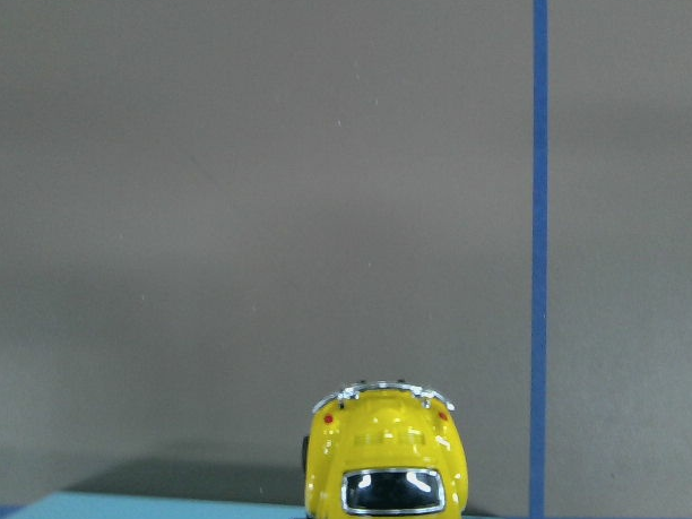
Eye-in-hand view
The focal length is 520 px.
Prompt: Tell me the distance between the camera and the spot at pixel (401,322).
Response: 34.6 cm

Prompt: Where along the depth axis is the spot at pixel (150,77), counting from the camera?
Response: 35.3 cm

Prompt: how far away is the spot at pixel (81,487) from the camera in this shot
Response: 33.4 cm

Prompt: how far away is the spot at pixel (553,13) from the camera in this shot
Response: 36.0 cm

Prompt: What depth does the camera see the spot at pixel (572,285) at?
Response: 35.1 cm

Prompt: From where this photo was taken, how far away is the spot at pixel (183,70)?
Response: 35.3 cm

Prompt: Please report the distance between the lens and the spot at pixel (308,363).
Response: 34.2 cm

